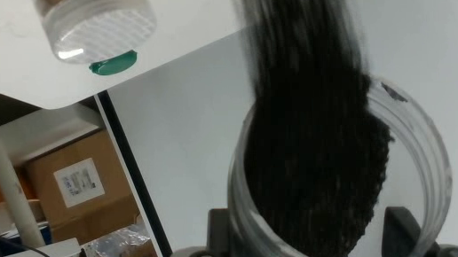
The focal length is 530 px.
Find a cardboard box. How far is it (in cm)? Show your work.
Location: (79, 181)
Opposite edges: (64, 147), (101, 235)
Size in the image = √((101 - 64)² + (235 - 147)²) = 95 px
Physical size ≈ 22.8 cm
Distance = focal length × physical size / size in the image = 530 × 22.8 / 95 = 127.2 cm
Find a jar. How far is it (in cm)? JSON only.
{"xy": [90, 1], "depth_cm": 29.6}
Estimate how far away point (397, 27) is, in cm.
86.1
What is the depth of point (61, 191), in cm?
128.1
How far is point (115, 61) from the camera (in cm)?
41.8
